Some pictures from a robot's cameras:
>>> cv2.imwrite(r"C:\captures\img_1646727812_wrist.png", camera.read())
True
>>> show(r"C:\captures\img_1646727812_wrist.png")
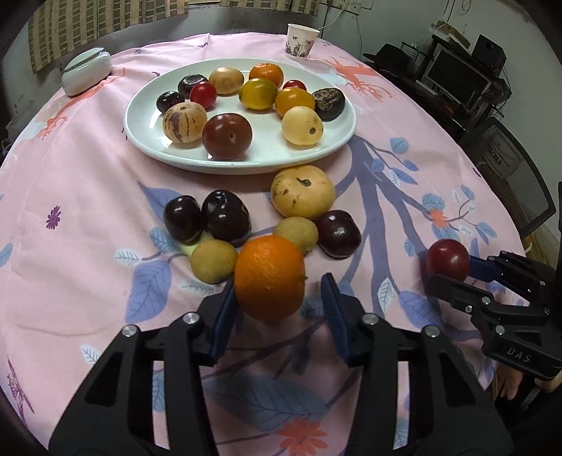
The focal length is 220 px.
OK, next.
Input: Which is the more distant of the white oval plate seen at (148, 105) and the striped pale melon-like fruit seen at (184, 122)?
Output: white oval plate
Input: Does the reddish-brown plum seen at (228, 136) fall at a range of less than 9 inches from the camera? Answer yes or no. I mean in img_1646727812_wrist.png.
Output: Yes.
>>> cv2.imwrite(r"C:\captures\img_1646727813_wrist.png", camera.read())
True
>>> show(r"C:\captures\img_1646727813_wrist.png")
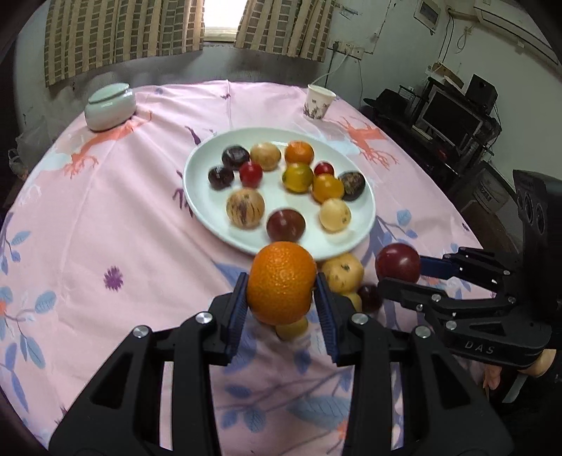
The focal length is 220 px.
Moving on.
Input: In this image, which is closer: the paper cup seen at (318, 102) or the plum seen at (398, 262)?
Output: plum
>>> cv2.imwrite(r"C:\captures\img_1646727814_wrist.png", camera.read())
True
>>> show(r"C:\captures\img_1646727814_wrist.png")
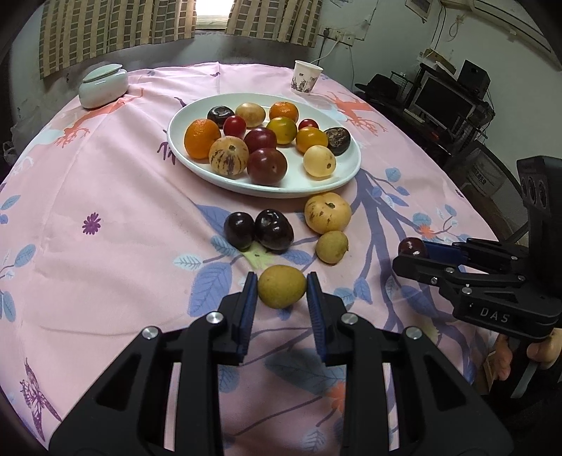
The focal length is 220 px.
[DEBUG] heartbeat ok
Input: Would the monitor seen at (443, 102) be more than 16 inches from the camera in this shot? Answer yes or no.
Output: Yes.
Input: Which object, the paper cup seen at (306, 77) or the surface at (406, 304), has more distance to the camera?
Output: paper cup seen at (306, 77)
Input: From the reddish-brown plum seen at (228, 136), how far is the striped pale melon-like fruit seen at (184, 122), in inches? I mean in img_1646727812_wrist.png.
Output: 1.7
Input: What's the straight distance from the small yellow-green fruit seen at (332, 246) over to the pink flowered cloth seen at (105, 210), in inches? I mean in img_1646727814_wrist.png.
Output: 8.8
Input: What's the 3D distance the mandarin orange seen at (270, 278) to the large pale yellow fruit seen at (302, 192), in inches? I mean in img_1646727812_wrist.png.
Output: 2.7
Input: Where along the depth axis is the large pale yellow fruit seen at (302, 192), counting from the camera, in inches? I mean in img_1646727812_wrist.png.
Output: 5.6
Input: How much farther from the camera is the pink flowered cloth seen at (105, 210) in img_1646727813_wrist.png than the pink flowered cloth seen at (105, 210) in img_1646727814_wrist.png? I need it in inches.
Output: 1.8
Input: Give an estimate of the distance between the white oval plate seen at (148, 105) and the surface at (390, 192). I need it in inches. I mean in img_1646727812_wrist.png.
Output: 11.2
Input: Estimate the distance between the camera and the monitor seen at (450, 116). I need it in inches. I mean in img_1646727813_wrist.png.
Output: 38.7
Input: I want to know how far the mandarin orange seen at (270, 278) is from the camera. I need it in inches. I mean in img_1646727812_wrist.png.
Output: 3.7
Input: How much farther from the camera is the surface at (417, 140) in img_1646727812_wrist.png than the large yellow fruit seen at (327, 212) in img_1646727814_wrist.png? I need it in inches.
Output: 2.6
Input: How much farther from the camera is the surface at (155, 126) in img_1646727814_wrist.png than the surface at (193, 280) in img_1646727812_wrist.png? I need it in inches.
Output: 5.4
